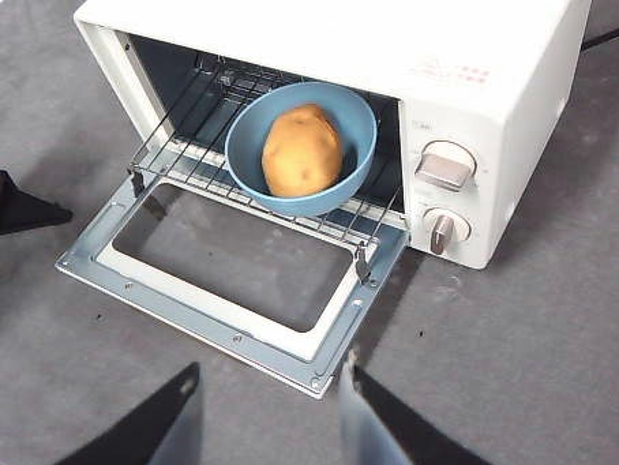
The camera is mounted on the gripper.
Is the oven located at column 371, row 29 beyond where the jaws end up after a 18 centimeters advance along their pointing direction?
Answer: Yep.
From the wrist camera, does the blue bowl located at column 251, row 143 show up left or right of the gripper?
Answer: left
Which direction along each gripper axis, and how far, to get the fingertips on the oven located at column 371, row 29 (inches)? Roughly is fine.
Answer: right by 3, up by 3, forward by 13
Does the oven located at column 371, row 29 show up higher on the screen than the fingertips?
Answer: Yep.
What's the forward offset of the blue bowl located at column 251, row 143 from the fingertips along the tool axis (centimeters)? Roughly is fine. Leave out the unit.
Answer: 40
